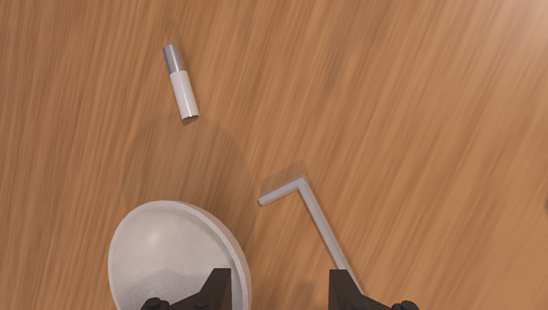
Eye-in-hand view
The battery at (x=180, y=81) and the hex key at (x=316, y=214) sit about 10.9 cm from each other.
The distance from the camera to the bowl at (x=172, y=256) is 22.6 cm.
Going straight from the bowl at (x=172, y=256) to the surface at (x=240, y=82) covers 11.9 cm.
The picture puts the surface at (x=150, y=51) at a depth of 22.2 cm.
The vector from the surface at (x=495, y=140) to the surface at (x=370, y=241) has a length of 7.5 cm.
